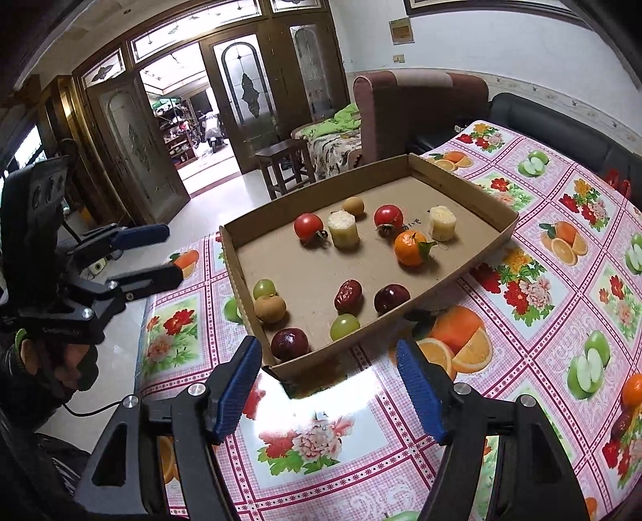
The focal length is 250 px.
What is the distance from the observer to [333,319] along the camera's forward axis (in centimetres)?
21.4

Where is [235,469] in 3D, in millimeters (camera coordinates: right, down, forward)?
(-69, 146, 134)

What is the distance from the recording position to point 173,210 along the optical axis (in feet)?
8.04

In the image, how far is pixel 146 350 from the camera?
0.711ft

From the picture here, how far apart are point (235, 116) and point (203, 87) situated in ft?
7.47

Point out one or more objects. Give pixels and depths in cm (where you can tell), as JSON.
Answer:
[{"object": "shallow cardboard tray", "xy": [474, 192], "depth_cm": 26.3}, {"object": "tangerine", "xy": [410, 249], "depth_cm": 22.0}, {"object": "table", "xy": [542, 305]}]

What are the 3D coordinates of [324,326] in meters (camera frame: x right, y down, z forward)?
(-0.002, 0.044, 0.211)

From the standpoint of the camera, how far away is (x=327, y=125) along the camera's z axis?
6.681ft

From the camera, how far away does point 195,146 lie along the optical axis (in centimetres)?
385.8

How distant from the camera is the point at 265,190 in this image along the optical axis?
2319 mm

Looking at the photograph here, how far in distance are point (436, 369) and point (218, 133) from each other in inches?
205.16

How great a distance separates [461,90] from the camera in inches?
41.24

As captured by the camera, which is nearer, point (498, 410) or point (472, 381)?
point (498, 410)

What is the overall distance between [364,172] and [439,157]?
0.588 ft

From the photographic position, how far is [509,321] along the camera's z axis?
0.584 feet

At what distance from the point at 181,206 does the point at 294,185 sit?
1.56 m

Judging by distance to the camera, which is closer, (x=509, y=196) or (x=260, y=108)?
(x=509, y=196)

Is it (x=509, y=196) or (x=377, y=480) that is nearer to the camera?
(x=377, y=480)
